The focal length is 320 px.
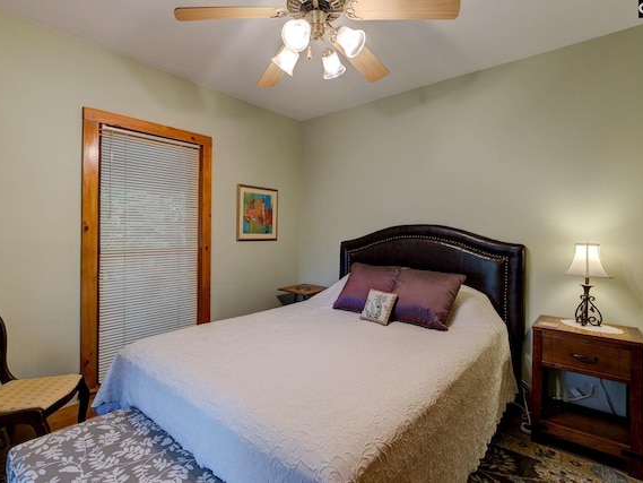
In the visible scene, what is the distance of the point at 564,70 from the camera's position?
7.74ft

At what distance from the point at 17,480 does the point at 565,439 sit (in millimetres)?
2738

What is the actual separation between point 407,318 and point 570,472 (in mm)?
1140

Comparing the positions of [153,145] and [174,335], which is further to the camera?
[153,145]

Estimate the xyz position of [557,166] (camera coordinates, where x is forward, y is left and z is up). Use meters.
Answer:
(2.39, -1.69, 0.54)

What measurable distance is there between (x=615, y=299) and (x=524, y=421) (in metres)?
1.02

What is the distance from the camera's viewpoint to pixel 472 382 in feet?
5.39

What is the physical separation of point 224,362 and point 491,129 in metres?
2.60

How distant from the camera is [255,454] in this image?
3.39 ft

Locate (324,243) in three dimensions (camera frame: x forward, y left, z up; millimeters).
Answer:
(3716, -29, -26)

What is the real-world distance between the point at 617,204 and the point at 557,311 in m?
0.81

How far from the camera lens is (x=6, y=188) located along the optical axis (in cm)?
192

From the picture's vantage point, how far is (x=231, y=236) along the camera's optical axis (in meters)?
3.21

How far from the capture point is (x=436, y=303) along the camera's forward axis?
7.39 ft

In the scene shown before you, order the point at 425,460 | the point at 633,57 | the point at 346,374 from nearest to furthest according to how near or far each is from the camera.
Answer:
1. the point at 425,460
2. the point at 346,374
3. the point at 633,57

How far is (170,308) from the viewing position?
2.76 m

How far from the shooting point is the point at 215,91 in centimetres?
303

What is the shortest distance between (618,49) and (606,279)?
151 centimetres

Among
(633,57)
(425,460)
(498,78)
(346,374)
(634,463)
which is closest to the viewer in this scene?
(425,460)

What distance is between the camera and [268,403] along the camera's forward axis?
3.92ft

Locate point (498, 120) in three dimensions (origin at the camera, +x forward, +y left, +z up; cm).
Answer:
(261, -140, 96)

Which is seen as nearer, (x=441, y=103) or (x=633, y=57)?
(x=633, y=57)

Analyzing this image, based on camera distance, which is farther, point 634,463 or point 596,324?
point 596,324
